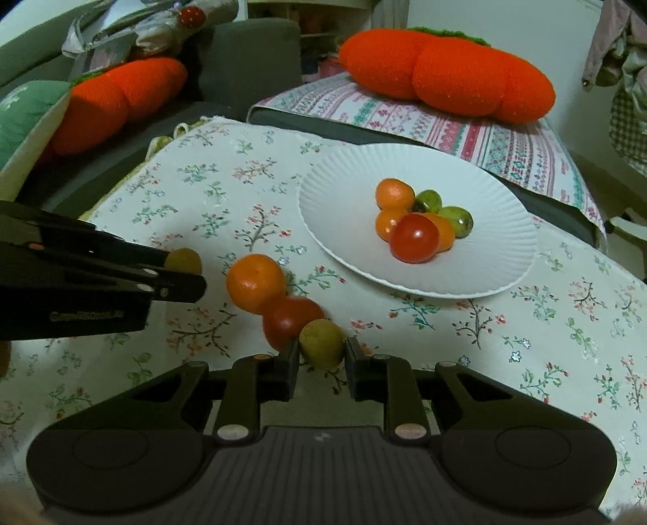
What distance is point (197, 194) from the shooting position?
1.041 ft

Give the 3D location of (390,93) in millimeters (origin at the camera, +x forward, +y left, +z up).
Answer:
(366, -98, 259)

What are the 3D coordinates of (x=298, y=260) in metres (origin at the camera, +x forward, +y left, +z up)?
(0.248, 0.019, 0.012)

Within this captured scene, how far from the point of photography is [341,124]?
14.90 inches

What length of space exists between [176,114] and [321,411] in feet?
1.654

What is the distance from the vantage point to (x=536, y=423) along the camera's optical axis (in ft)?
0.162

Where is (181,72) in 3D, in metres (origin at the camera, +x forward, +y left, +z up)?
(0.426, 0.262, 0.380)

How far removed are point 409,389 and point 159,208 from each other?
0.325m

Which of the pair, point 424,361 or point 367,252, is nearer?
point 424,361

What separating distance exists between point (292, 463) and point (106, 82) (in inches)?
20.68

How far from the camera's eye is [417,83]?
0.315 m

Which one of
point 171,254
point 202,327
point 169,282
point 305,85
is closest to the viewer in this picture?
point 169,282

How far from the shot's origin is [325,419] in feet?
0.532

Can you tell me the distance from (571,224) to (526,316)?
185 millimetres

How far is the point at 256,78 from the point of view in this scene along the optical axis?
0.476 metres

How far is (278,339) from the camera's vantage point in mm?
177

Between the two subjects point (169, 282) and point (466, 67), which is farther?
point (466, 67)

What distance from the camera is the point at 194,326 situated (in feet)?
0.674

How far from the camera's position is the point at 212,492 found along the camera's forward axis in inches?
1.50

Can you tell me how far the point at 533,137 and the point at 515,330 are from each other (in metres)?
0.327

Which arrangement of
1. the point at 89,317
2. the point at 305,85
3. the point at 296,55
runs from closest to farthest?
the point at 89,317 → the point at 305,85 → the point at 296,55

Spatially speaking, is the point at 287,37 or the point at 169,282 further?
the point at 287,37

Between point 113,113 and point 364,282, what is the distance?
426mm
